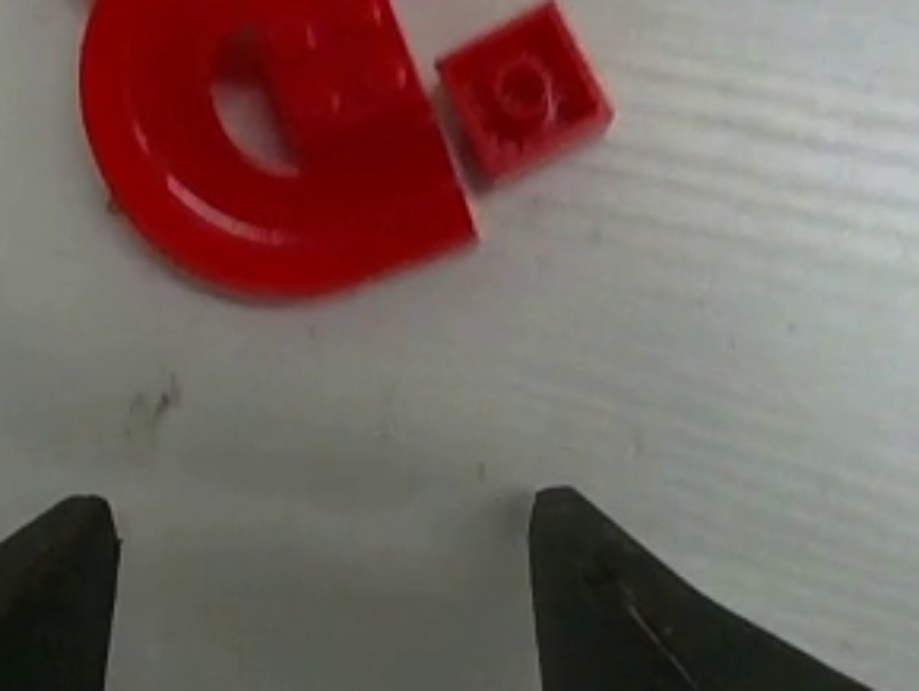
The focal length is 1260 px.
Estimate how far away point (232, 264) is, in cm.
15.0
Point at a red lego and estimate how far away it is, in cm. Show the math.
Location: (524, 93)
Edges: (459, 125), (584, 62)
Size in the image = sqrt((584 - 459)**2 + (125 - 62)**2) = 140 px
Physical size ~ 1.7 cm
Distance from the camera = focal length * physical size / size in the image = 1260 * 1.7 / 140 = 15.3 cm
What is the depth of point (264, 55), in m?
0.145
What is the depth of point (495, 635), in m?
0.158
